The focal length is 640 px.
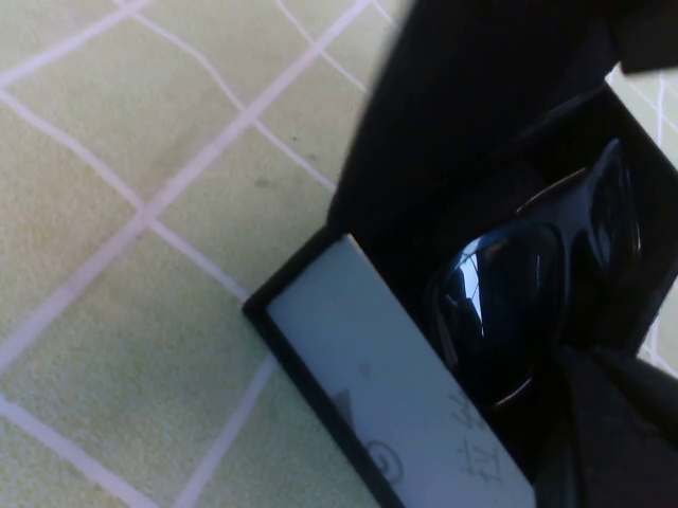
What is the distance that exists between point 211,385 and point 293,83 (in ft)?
0.324

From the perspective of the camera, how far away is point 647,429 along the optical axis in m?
0.074

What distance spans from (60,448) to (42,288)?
0.029 m

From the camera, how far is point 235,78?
0.172 m

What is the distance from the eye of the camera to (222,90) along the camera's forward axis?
0.167 meters

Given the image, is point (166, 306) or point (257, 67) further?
point (257, 67)

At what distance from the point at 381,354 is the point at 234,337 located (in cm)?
3.3

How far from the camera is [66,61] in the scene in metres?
0.143

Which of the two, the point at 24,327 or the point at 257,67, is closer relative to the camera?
the point at 24,327

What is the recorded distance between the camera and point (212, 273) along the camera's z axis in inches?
5.47

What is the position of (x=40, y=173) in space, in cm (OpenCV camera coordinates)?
(-5.8, -1.8, 12.6)

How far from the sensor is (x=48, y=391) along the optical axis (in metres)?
0.109

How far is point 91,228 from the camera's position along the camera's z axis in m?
0.127

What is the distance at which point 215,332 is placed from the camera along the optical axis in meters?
0.132

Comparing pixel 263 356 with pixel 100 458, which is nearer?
pixel 100 458

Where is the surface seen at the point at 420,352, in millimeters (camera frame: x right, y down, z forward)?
(16, 17, 118)

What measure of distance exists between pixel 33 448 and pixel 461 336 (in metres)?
0.081
